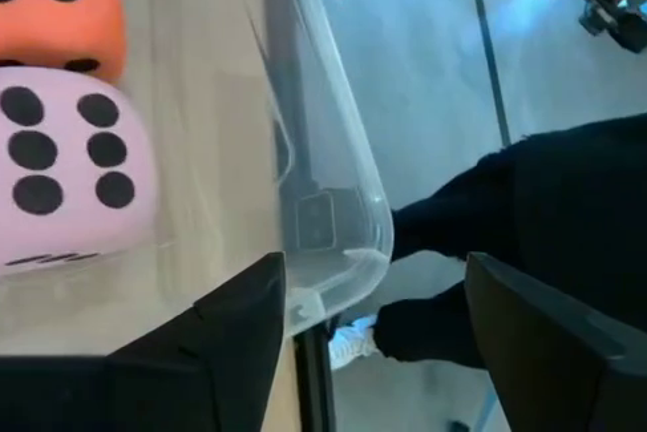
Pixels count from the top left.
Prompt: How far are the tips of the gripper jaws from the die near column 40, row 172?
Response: That's about 14.5 cm.

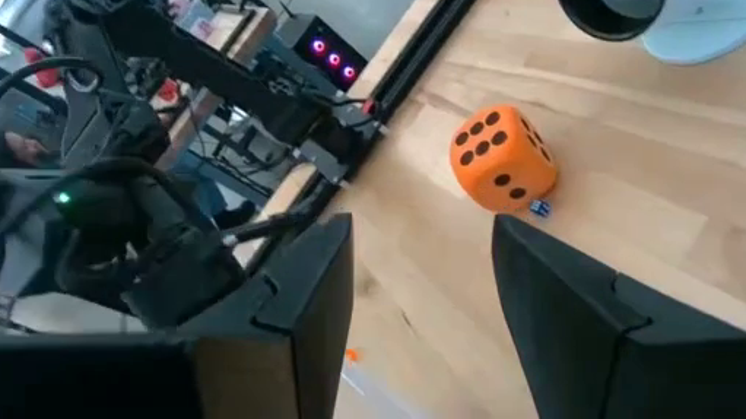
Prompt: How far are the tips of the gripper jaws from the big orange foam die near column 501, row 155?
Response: That's about 35.1 cm.

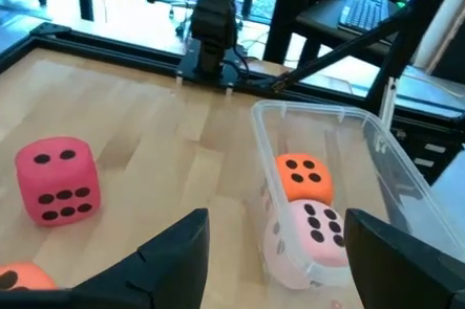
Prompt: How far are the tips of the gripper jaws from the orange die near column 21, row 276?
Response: That's about 29.5 cm.

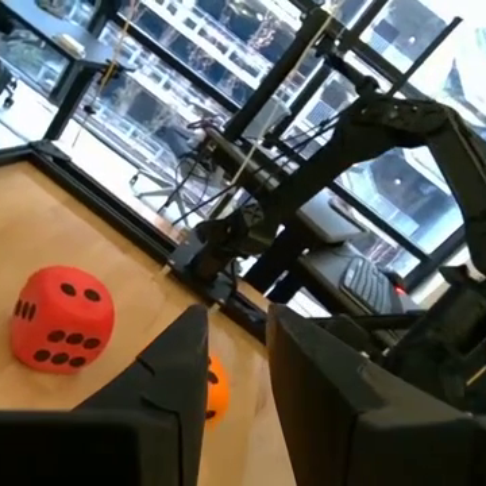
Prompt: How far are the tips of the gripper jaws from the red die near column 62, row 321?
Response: That's about 36.5 cm.

